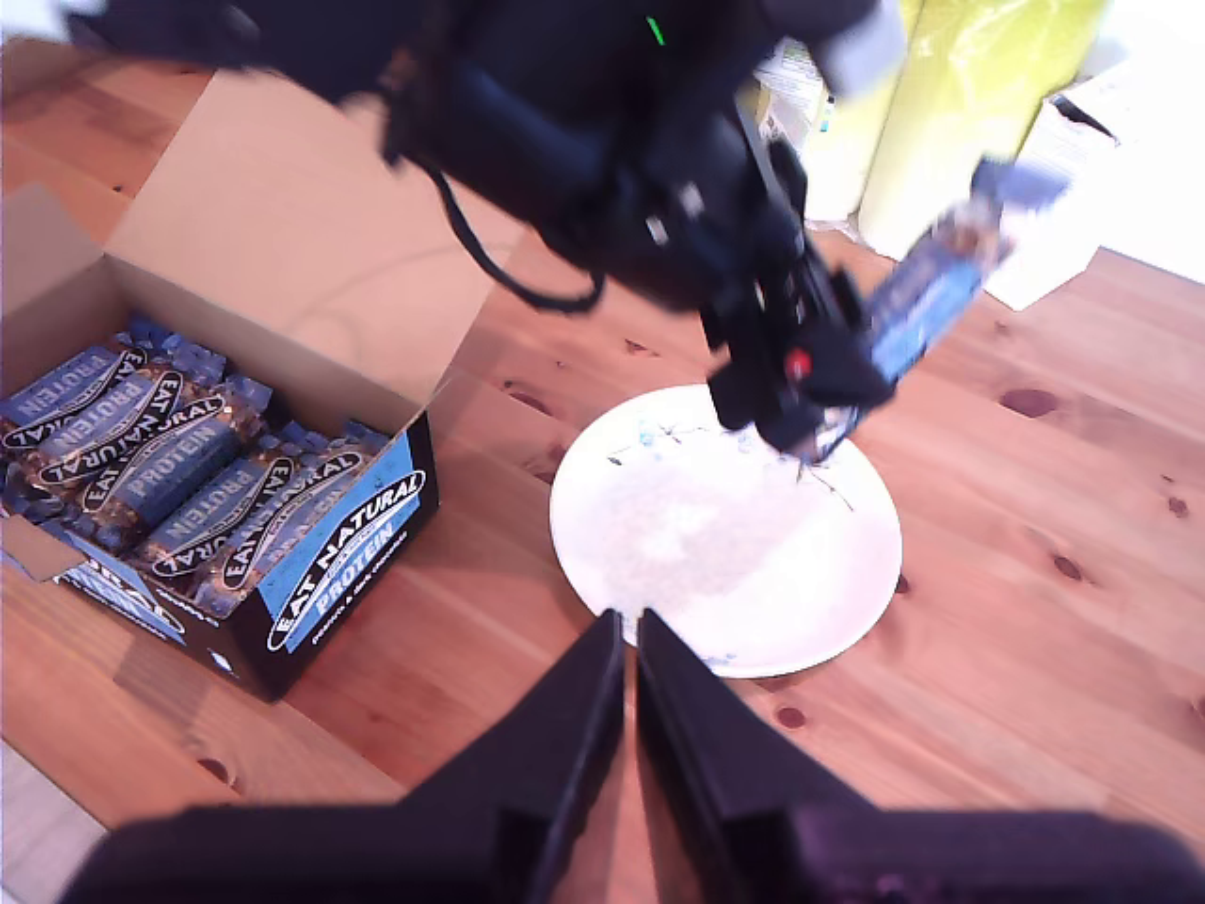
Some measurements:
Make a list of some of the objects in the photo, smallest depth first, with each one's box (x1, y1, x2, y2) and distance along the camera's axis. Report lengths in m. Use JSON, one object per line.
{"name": "open cardboard box", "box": [0, 75, 490, 699], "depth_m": 0.472}
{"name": "white plate", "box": [550, 386, 902, 678], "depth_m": 0.480}
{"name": "white box", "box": [985, 64, 1141, 311], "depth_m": 0.558}
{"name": "yellow plastic package", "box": [859, 0, 1107, 258], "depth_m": 0.572}

